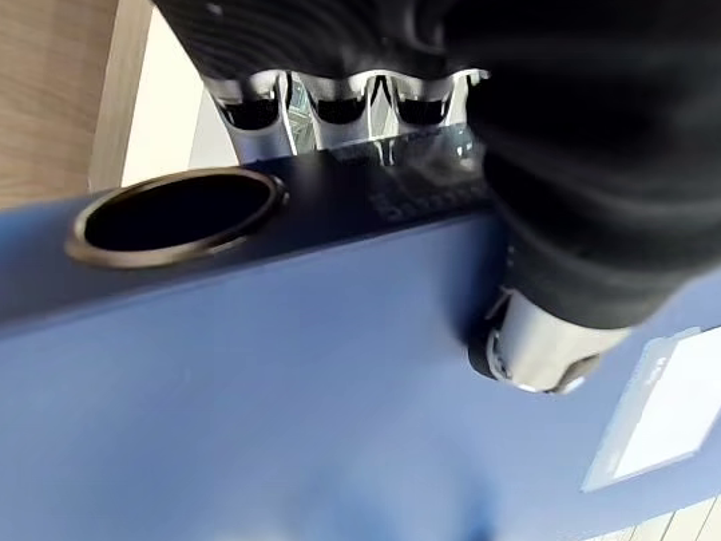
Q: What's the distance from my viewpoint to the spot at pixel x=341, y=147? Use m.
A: The depth is 0.10 m.
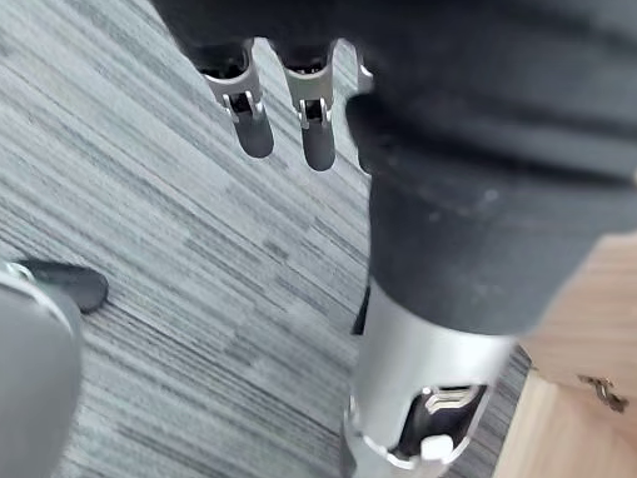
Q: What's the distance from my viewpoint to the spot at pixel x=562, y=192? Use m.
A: The depth is 0.06 m.
